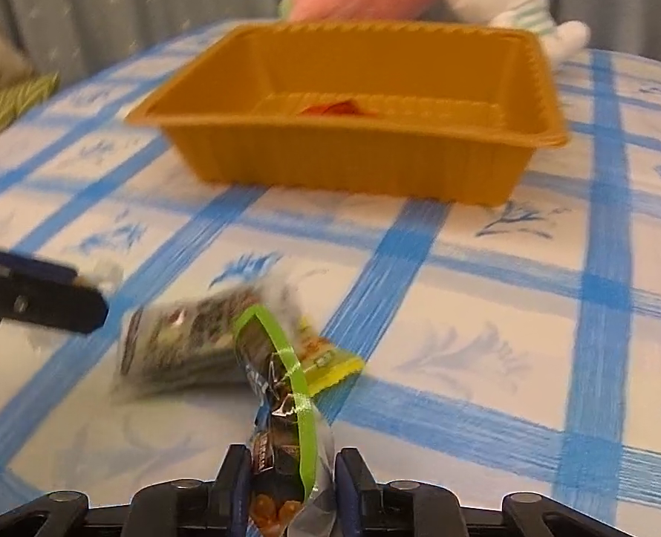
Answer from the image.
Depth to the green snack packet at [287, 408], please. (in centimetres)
14.5 cm

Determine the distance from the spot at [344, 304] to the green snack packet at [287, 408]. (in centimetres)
13.2 cm

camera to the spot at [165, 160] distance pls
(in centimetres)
42.4 cm

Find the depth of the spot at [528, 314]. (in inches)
10.2 in

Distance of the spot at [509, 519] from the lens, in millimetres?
80 mm

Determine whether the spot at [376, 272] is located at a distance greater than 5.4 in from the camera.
Yes

